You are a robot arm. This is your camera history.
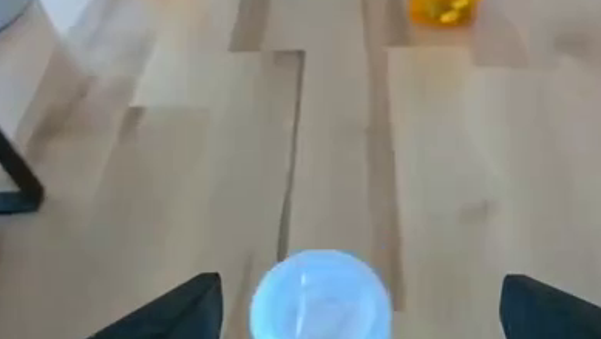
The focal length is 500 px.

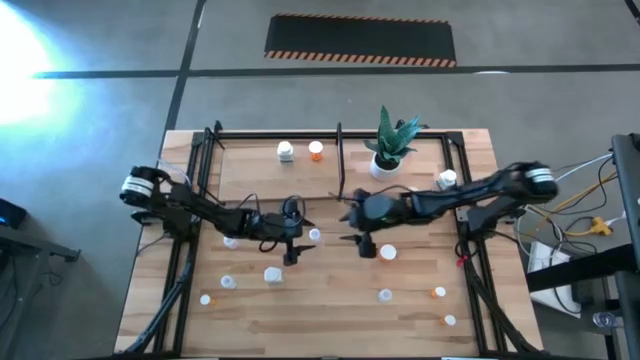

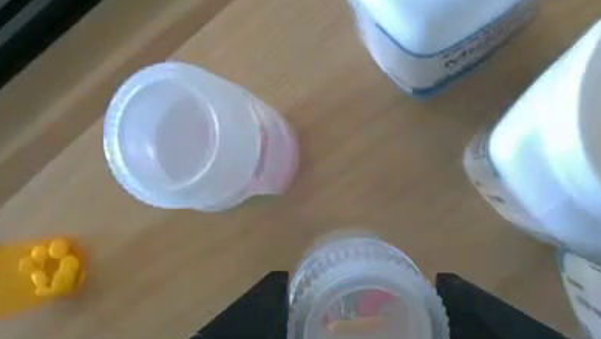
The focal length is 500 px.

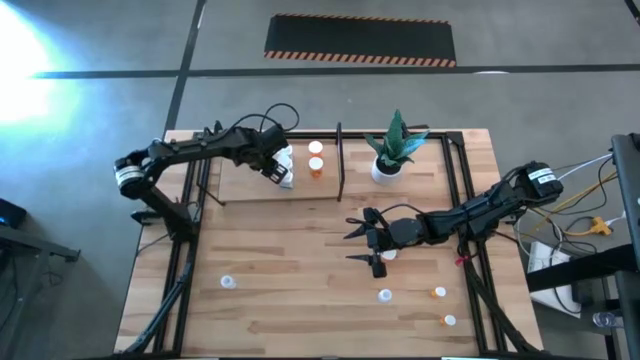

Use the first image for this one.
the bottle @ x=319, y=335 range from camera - 117 mm
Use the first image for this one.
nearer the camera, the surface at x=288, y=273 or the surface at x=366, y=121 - the surface at x=288, y=273
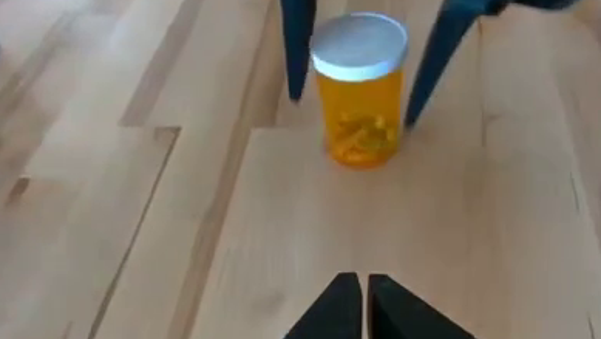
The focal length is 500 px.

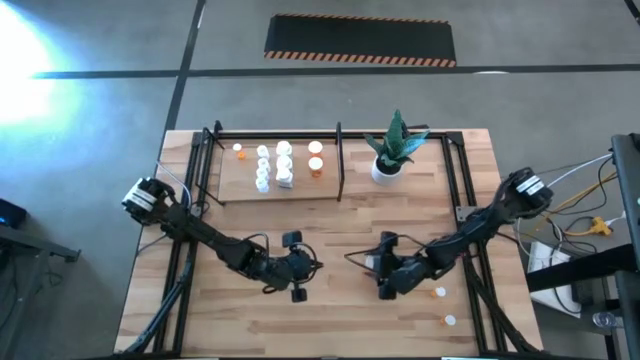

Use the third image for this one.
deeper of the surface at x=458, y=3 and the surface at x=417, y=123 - the surface at x=417, y=123
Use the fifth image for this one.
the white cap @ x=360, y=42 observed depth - 229 mm
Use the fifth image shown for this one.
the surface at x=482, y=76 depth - 305 mm
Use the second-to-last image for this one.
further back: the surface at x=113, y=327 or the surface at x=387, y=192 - the surface at x=387, y=192
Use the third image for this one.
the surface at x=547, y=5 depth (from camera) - 152 mm
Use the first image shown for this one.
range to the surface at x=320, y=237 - 196 mm
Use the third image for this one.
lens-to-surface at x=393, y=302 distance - 93 mm
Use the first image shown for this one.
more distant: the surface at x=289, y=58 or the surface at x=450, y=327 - the surface at x=289, y=58
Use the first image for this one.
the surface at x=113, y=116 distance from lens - 256 mm
